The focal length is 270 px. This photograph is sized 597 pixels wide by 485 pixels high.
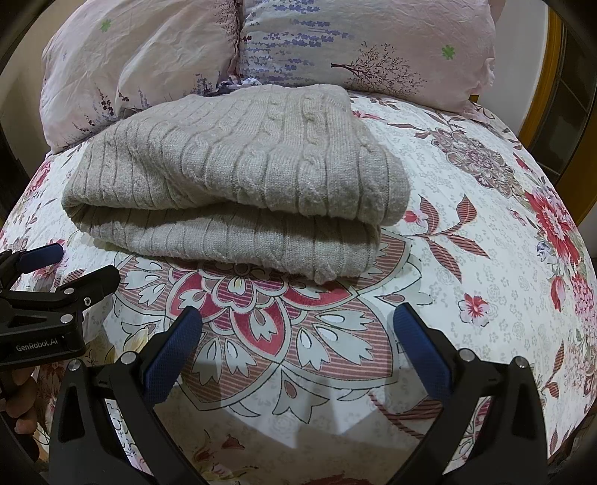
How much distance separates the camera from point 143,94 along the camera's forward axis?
0.745ft

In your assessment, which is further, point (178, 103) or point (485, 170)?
point (485, 170)

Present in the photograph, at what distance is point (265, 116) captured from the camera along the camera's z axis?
0.094m

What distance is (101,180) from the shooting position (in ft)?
0.310

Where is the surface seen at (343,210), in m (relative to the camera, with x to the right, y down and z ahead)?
(0.011, -0.013, 0.078)

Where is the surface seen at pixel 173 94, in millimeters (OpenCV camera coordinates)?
(-167, -196, 230)

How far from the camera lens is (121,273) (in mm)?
115

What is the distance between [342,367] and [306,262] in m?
0.047

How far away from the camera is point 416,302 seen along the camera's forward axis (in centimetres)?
11.2

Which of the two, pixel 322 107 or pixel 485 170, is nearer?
pixel 322 107

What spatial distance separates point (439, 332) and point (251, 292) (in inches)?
3.23

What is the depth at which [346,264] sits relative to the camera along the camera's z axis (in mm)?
89

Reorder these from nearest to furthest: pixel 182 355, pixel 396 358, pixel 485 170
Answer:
pixel 182 355
pixel 396 358
pixel 485 170

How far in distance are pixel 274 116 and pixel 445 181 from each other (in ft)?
0.463

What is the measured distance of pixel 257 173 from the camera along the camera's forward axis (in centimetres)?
7.5

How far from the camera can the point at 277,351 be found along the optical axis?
0.323ft

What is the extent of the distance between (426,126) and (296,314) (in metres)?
0.238

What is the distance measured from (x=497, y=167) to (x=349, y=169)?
24.0cm

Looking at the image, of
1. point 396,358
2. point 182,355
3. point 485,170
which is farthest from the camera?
point 485,170

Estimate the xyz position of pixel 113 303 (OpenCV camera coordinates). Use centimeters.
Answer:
(-10.7, 2.9, 10.4)

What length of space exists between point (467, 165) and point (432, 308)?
0.160m

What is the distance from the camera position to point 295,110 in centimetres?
9.6

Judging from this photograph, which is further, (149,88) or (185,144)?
(149,88)
